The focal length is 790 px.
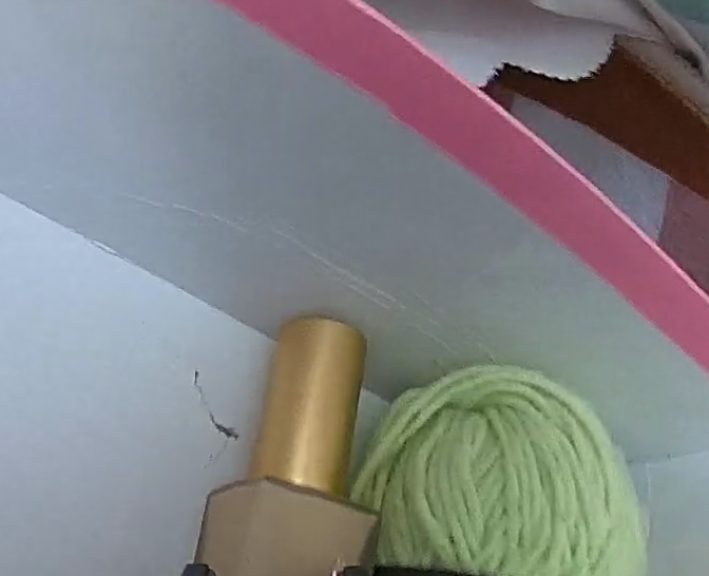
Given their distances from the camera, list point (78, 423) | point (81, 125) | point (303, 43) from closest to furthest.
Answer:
point (303, 43) → point (81, 125) → point (78, 423)

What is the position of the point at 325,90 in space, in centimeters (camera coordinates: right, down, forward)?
(-0.5, -3.5, 13.8)

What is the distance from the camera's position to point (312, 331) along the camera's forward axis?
0.199m

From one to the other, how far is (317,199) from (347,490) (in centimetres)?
7.3

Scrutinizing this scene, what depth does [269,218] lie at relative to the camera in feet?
0.569

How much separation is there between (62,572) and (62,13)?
0.399 feet

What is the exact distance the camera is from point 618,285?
16.2cm

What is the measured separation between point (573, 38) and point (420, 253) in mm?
80

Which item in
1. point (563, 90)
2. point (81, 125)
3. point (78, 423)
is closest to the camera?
point (81, 125)

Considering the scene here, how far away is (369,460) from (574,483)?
51mm

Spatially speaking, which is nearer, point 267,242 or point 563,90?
point 267,242

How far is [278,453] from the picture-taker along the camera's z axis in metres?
0.184

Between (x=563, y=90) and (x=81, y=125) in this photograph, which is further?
(x=563, y=90)

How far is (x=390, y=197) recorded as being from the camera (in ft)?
0.519

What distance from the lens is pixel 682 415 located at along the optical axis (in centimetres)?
19.1

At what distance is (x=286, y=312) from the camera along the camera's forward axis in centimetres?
20.5

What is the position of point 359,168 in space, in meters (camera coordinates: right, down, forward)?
(0.001, -0.023, 0.154)

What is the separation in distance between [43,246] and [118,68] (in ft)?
0.218

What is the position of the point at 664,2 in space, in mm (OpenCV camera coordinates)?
(72, -68, 166)

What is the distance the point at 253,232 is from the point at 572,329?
0.249ft

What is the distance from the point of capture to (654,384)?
0.606 feet

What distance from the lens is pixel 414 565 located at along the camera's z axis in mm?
169
